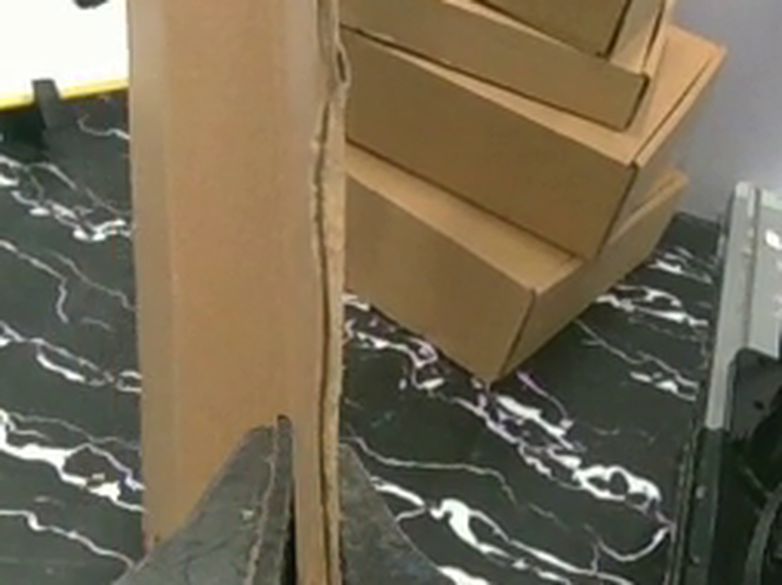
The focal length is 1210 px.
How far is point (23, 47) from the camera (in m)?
0.697
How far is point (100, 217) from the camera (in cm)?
66.5
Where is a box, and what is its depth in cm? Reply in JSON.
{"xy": [561, 177], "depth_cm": 60.5}
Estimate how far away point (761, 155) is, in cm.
82.2
